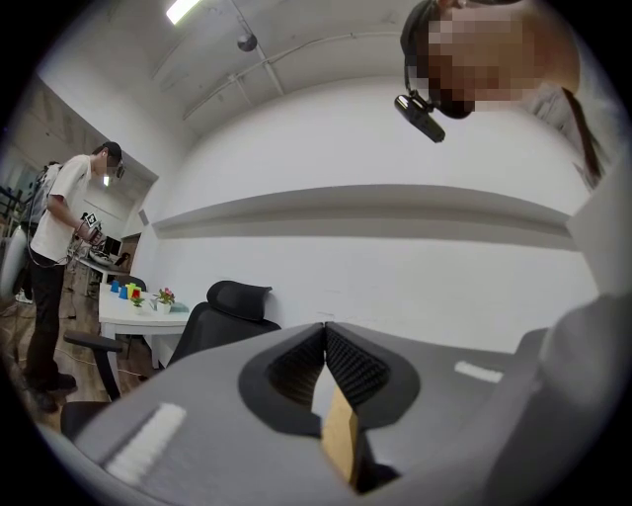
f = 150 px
Subtracting the depth of the point at x=440, y=326 from that of the point at x=392, y=156 gives 3.6 in.
The depth of the point at x=436, y=226 is 20.7 in.
Relative to the camera, the point at x=343, y=207 sits at a depth of 26.4 in.
The point at x=294, y=255 has a depth from the camera of 26.7 in.
The scene depth at the point at x=274, y=286 is 26.2 in.
